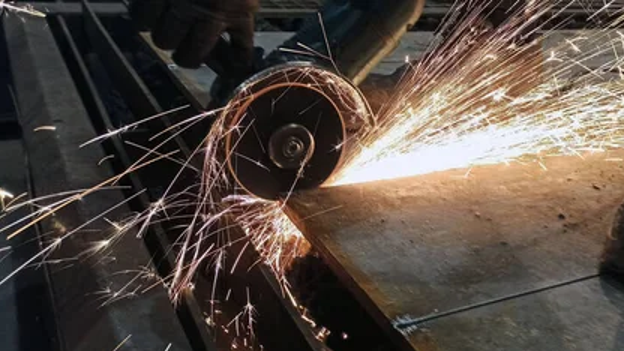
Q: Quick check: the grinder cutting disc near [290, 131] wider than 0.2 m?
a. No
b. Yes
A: a
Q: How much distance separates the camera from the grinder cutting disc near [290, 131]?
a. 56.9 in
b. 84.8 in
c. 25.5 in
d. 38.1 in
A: d
